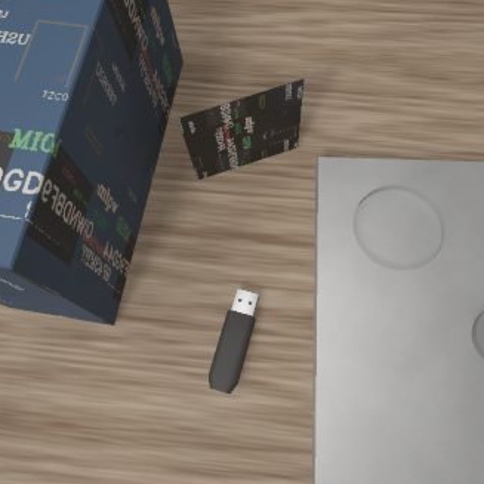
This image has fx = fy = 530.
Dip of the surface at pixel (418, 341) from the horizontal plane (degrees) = 0
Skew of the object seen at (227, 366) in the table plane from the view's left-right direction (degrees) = 74
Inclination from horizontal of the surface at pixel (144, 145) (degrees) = 90
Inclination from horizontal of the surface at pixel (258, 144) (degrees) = 90
